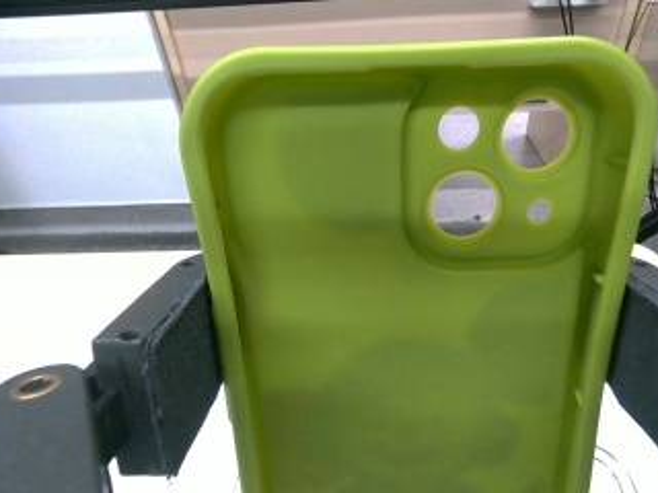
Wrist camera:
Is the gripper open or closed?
The gripper is open, with its fingers spread wide apart.
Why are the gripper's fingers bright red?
The gripper's fingers are not red; they are dark grey or black.
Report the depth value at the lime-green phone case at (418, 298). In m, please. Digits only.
0.082
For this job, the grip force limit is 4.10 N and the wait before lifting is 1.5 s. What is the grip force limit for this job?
4.10 N
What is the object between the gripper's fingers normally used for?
Protecting a phone
